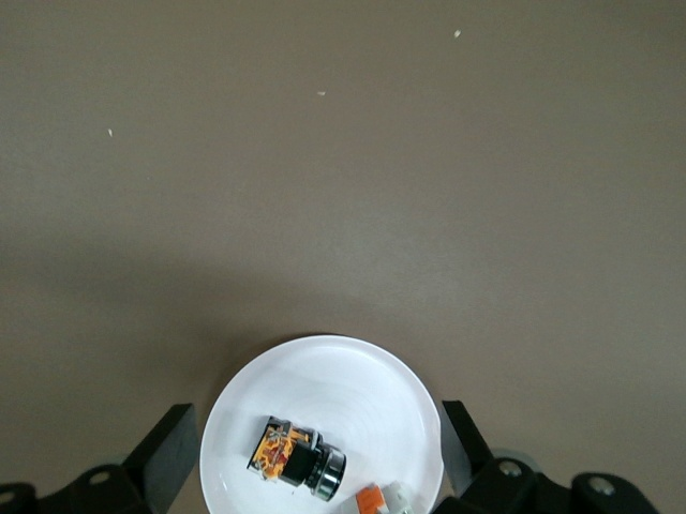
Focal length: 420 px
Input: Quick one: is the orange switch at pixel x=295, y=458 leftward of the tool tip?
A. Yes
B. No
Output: A.
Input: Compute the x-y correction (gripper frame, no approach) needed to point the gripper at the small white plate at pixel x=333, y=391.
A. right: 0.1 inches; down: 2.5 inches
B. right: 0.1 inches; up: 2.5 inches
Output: A.
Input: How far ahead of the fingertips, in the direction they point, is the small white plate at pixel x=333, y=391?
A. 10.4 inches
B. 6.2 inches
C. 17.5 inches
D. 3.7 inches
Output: B.
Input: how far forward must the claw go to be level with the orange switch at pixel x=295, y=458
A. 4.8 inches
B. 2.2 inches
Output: A.
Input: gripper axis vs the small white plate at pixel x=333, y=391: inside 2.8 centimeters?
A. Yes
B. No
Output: B.
